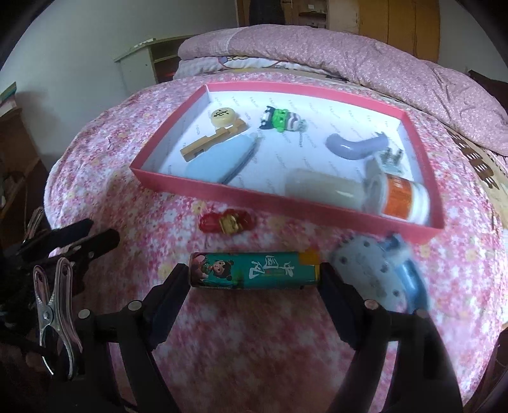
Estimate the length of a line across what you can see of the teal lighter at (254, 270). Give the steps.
True size ≈ 2.1 cm
Endpoints: (254, 253), (255, 289)
Apparent size = sqrt((255 - 254)^2 + (289 - 253)^2) = 36 px
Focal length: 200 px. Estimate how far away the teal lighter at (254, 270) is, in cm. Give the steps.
Distance = focal length * true size / apparent size = 200 * 2.1 / 36 = 11.7 cm
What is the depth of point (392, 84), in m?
0.40
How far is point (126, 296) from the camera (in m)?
0.13
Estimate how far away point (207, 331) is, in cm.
11.4
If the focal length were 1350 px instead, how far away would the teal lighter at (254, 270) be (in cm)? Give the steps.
Distance = focal length * true size / apparent size = 1350 * 2.1 / 36 = 78.8 cm
